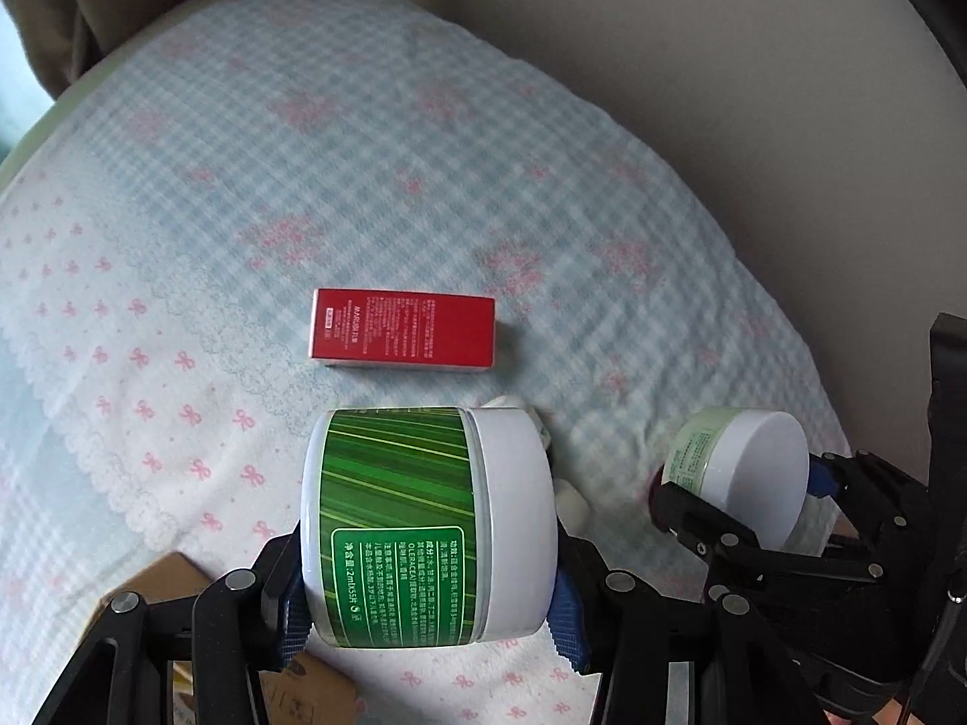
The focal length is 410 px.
<question>Which way, up or down in the image, would the red carton at (x=404, y=330) have to slide to end up at the green-labelled jar at (x=424, y=524)?</question>
<answer>Down</answer>
<question>compared to the green-labelled jar at (x=424, y=524), is the red carton at (x=404, y=330) closer to or farther from the camera?</question>
<answer>Farther</answer>
<question>What vertical direction in the picture is the cardboard box at (x=297, y=710) from the red carton at (x=404, y=330), up or down?</question>
<answer>Down</answer>
<question>Is the width of the red carton at (x=404, y=330) smaller than 3 inches? Return a boolean.</question>
<answer>True</answer>
<question>The cardboard box at (x=297, y=710) is the target. Does the green-labelled jar at (x=424, y=524) need to go farther from the camera or closer to it to reach it? Answer with one word.</question>
<answer>Farther</answer>
